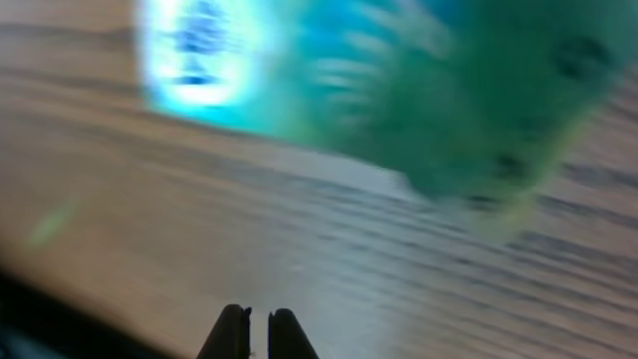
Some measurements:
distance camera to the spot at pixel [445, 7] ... 0.085 m
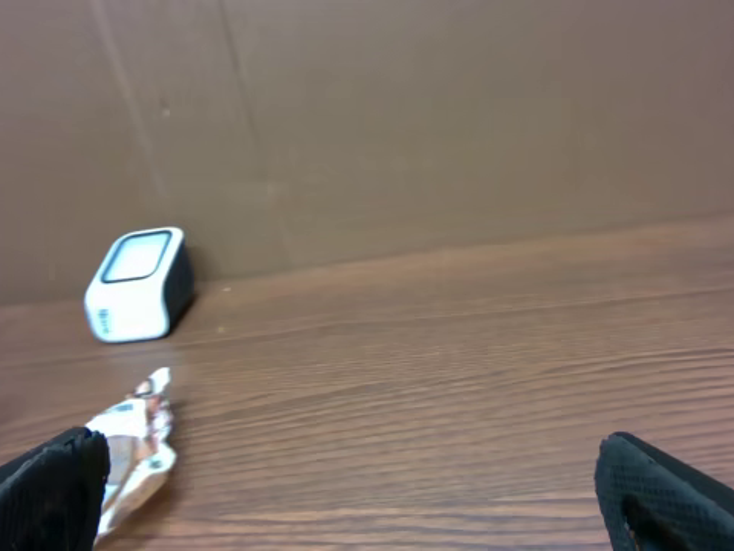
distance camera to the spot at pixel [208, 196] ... 0.628 m
